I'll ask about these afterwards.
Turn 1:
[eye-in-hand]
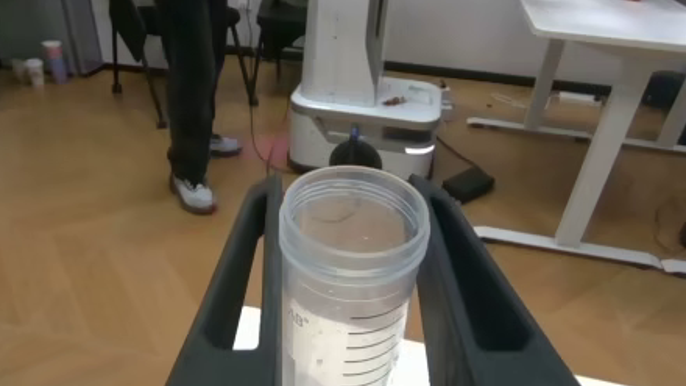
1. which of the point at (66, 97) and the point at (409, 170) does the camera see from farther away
The point at (66, 97)
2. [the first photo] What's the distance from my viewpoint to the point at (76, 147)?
210 cm
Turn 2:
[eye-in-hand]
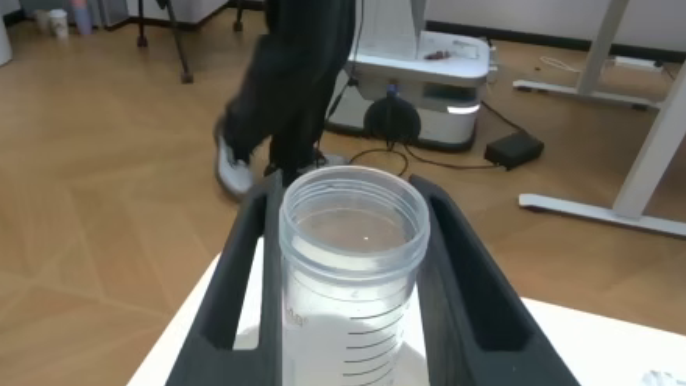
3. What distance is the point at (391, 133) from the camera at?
184 cm
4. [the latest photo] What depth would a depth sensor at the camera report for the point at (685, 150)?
200 cm
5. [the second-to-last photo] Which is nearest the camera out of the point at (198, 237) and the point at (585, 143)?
The point at (198, 237)
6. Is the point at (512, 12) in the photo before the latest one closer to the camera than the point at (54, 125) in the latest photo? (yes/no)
No
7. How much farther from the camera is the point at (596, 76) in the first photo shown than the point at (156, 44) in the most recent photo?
55 cm
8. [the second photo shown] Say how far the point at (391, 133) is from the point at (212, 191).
68 cm
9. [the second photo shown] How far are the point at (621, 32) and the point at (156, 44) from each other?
250 cm
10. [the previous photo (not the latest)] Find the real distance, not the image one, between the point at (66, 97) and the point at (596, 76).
299 cm
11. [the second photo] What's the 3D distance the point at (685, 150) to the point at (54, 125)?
239 cm
